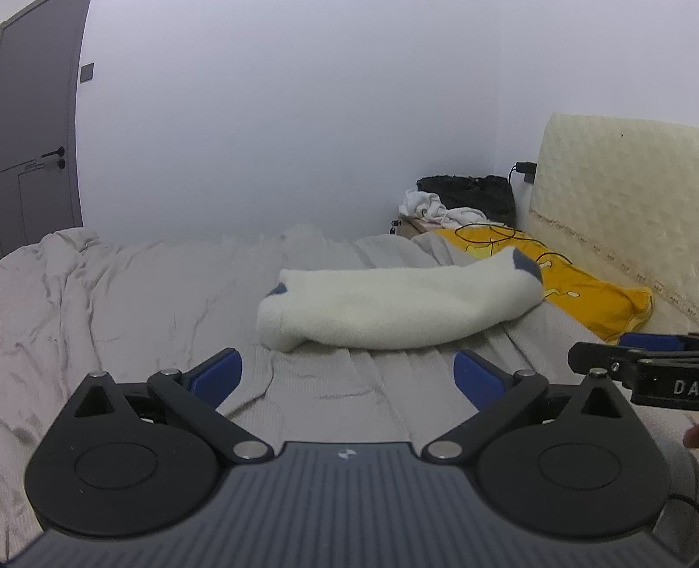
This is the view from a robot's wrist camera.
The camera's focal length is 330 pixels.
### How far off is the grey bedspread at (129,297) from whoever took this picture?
640 mm or so.

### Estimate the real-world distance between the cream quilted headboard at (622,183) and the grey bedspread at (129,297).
About 1268 mm apart.

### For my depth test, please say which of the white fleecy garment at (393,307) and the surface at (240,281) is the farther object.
Farther: the surface at (240,281)

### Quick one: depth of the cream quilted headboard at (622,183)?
Roughly 610 mm from the viewpoint.

